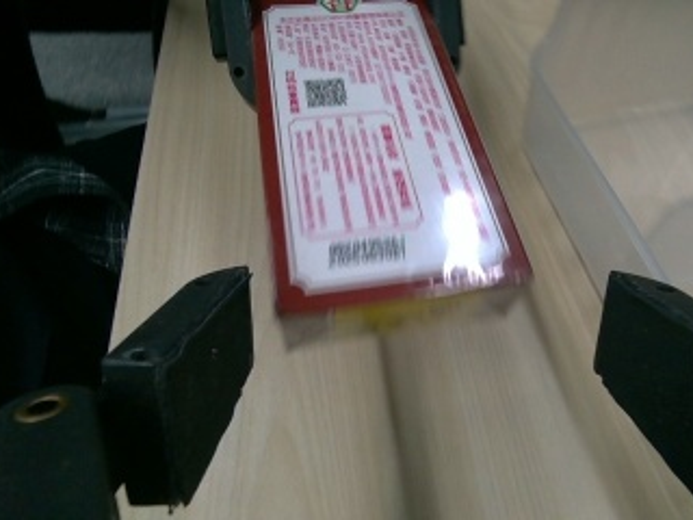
Query: Work out how far pixel x=451, y=198 is from the camera's viewpoint. I need it in cm.
Result: 11.7 centimetres
Query: How far from the camera would you say pixel x=503, y=241 is? I need it in cm.
Result: 11.1 centimetres
Query: How far does the camera sit from pixel x=92, y=217? I need it in cm.
Result: 31.0 centimetres
